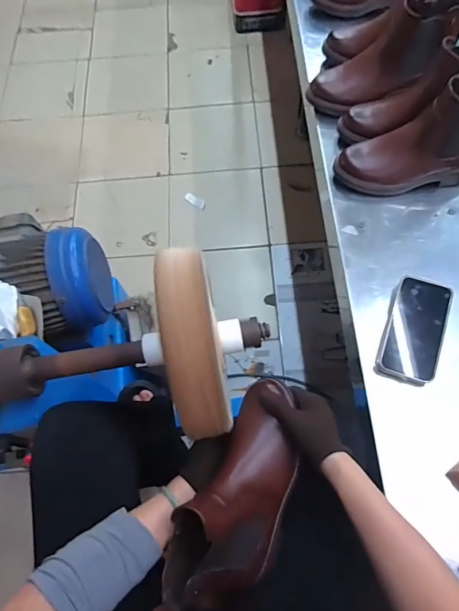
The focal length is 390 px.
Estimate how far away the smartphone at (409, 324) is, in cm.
58.8
